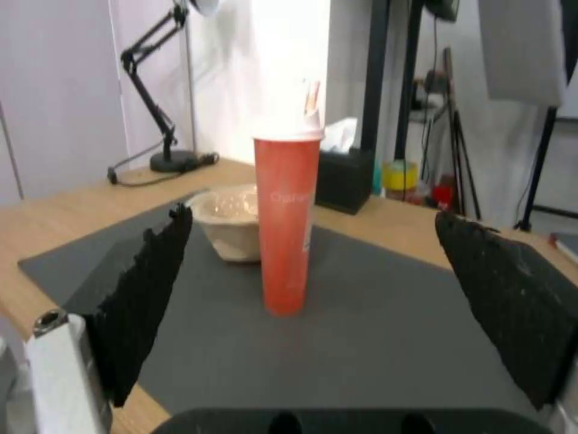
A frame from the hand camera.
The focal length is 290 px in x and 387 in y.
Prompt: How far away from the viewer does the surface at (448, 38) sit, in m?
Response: I'd say 2.451 m.

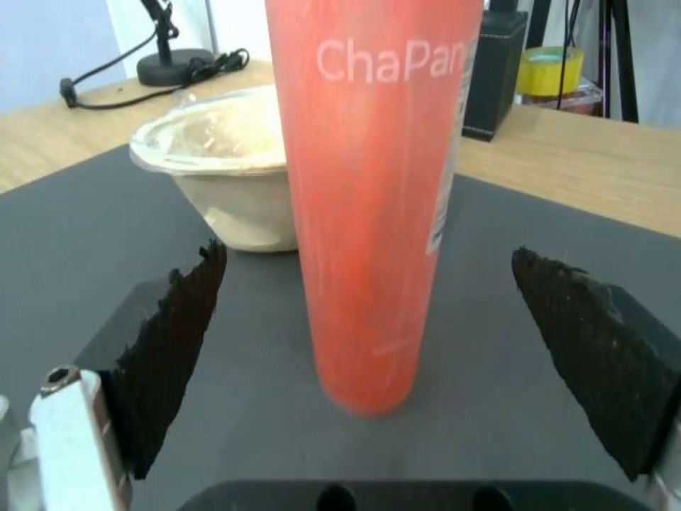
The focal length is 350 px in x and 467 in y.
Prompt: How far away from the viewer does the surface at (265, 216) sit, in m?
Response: I'd say 0.230 m.

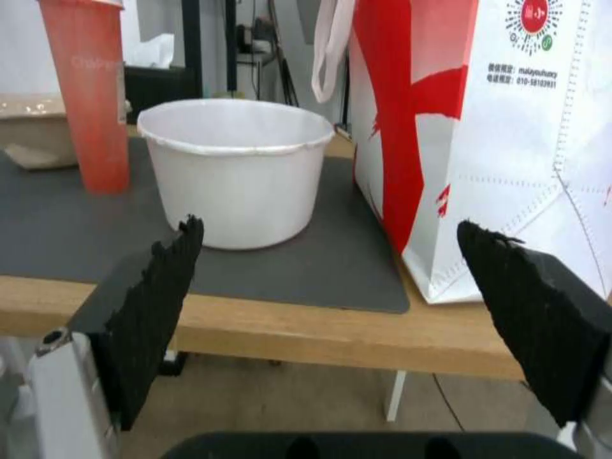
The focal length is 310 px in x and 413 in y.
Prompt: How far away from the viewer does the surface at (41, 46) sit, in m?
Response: I'd say 0.816 m.

